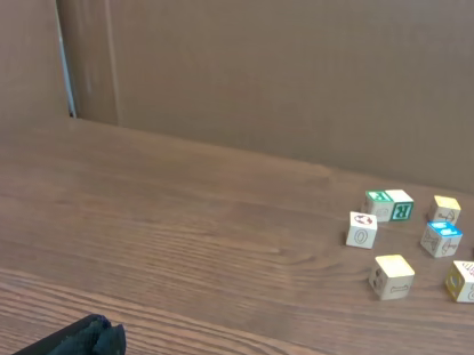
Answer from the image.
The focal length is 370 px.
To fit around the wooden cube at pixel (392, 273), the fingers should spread 4.2 centimetres.
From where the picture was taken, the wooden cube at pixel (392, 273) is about 34.8 centimetres away.
